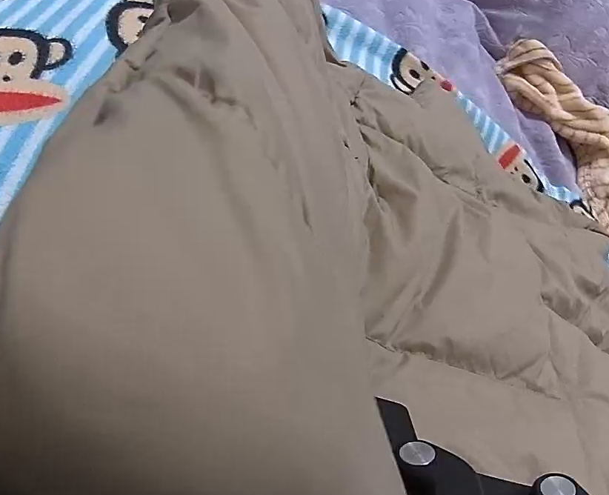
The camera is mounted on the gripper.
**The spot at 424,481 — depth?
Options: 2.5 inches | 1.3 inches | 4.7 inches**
2.5 inches

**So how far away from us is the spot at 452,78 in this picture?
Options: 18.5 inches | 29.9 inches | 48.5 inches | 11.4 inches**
18.5 inches

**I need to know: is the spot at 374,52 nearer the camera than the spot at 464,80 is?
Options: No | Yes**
Yes

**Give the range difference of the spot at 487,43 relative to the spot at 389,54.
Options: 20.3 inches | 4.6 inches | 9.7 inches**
9.7 inches

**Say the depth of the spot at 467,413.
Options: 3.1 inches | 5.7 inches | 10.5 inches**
5.7 inches

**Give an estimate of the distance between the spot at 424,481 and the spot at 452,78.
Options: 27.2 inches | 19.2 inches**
19.2 inches

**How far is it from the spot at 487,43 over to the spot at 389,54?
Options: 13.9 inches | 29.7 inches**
13.9 inches

